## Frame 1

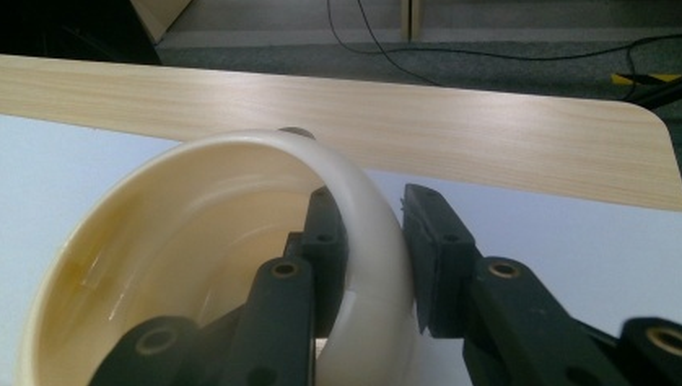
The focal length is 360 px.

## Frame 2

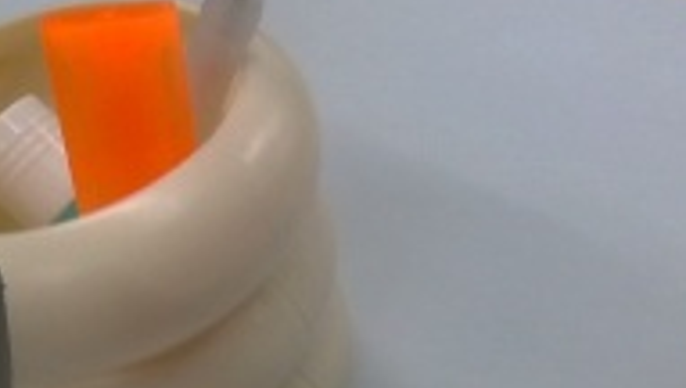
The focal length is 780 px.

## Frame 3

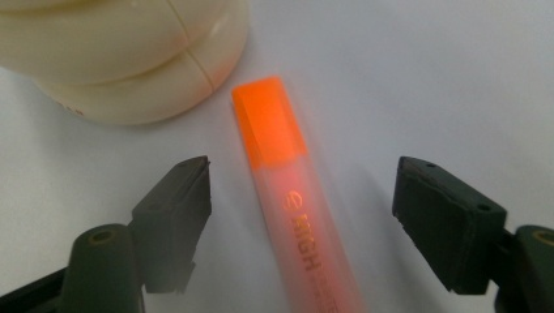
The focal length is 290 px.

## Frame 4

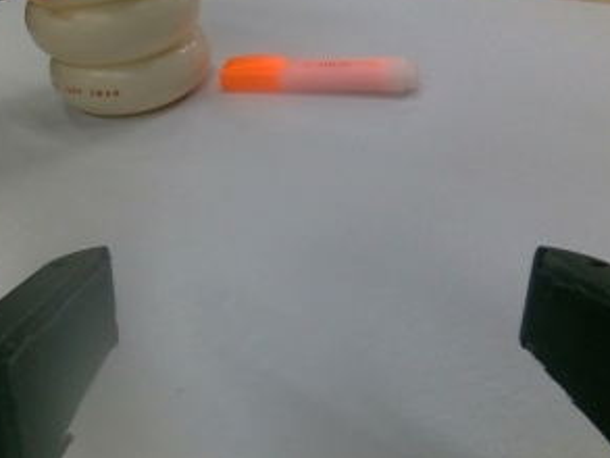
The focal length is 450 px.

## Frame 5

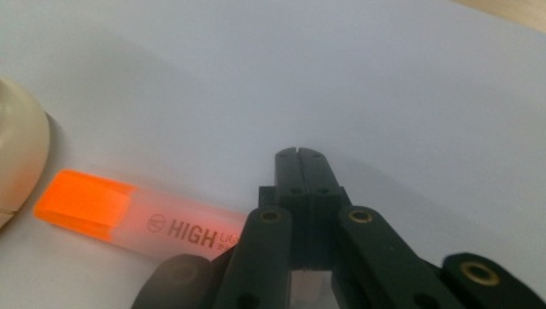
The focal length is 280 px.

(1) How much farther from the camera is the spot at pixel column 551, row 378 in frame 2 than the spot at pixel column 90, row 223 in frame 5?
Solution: 4.0in
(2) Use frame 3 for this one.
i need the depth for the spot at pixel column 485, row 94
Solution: about 5.1in
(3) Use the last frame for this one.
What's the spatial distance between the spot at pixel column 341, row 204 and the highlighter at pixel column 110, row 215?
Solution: about 3.5in
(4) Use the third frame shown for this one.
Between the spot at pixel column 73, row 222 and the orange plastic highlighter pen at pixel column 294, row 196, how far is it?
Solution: about 3.8in
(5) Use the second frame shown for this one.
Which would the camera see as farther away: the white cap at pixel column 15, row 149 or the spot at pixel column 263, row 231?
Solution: the white cap at pixel column 15, row 149
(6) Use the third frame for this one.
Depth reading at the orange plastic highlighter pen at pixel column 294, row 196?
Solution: about 4.3in
